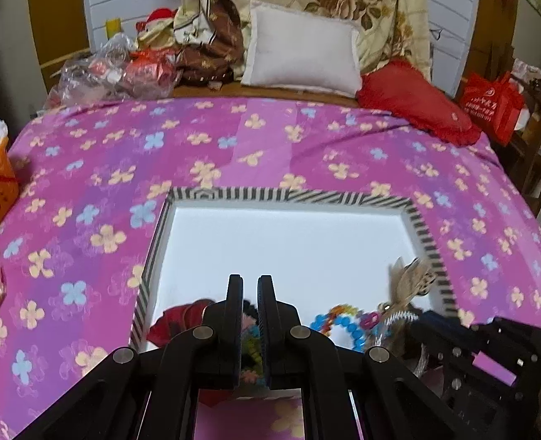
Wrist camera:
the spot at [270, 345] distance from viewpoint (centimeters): 7.9
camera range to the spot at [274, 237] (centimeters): 30.3
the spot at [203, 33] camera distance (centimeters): 66.1
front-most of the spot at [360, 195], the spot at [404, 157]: spot at [360, 195]
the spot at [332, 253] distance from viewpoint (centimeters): 29.5
